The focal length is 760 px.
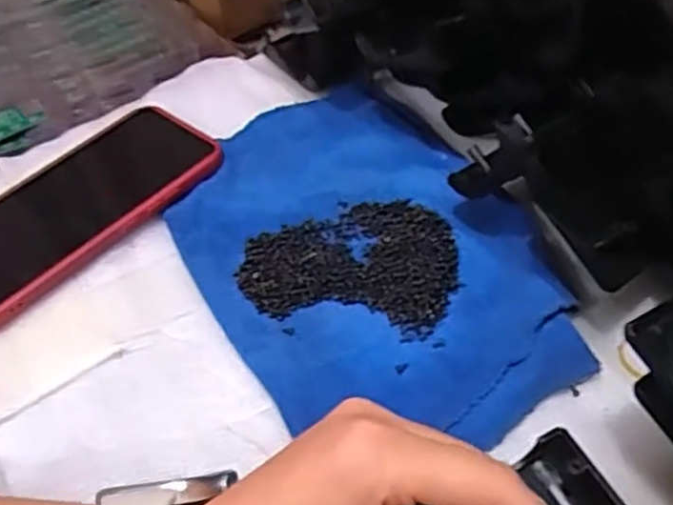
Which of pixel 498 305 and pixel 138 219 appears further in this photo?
pixel 138 219

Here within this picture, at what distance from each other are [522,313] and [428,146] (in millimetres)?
134

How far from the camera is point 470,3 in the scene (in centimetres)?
37.6

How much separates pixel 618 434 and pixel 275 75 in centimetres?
32.0

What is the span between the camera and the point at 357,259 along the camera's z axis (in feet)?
1.305

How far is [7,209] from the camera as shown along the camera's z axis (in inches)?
17.34

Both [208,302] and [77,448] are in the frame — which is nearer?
[77,448]

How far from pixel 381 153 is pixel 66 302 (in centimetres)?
19.1

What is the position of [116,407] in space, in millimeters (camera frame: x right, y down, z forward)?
(-103, 73, 366)

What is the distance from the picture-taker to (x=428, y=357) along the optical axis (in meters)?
0.358

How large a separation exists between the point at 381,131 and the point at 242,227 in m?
0.106

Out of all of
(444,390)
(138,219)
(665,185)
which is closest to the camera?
(665,185)

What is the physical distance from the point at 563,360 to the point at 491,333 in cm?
3.5

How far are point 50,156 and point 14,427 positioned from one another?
0.569 ft

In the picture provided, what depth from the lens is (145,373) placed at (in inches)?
14.79

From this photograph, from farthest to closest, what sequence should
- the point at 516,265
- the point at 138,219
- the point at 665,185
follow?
the point at 138,219 → the point at 516,265 → the point at 665,185

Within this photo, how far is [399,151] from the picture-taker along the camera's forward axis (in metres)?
0.447

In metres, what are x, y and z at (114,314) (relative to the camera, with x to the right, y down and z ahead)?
(-0.112, 0.032, 0.395)

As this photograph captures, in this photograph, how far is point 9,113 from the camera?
94.8 centimetres

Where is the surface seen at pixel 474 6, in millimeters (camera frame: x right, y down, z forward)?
(69, -122, 374)

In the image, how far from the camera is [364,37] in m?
0.416

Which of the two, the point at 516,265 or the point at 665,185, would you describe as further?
the point at 516,265

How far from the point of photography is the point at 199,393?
0.365 metres
